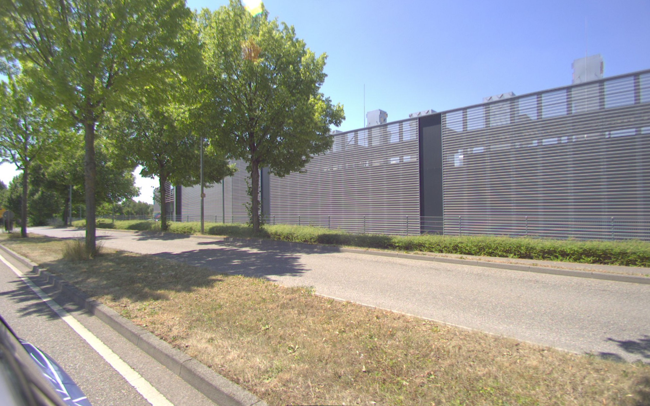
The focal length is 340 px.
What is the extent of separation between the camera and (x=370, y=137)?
79.6 feet

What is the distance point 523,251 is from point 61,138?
22.7m

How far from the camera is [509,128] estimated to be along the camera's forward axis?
1820cm

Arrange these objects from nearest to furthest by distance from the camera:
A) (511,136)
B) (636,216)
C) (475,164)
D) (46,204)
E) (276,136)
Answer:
1. (276,136)
2. (636,216)
3. (511,136)
4. (475,164)
5. (46,204)

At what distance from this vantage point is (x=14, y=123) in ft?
54.7

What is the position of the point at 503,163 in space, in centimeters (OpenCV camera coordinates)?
(1001, -202, 1841)

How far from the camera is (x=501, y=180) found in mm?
18464

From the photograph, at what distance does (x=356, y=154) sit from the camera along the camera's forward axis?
25.1 metres

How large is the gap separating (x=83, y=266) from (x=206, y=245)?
503 centimetres

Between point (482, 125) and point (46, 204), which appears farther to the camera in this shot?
point (46, 204)

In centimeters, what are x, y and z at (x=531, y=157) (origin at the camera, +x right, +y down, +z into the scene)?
(1095, -226, 1752)

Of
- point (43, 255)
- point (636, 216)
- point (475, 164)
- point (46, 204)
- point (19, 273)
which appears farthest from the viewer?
point (46, 204)

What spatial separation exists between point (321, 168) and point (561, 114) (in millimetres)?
15969

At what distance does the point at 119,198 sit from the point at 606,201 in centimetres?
3789

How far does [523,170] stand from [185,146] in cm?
1838

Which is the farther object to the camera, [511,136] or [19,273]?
[511,136]

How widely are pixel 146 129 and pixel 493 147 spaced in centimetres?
1950

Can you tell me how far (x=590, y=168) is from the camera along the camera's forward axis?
15863 millimetres

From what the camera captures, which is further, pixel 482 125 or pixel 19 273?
pixel 482 125

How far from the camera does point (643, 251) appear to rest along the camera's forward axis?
897cm

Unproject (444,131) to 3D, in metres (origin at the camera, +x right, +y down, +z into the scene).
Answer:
(7.60, -4.19, 20.62)

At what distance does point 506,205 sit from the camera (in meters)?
18.3

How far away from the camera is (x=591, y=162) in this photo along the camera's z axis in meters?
15.8
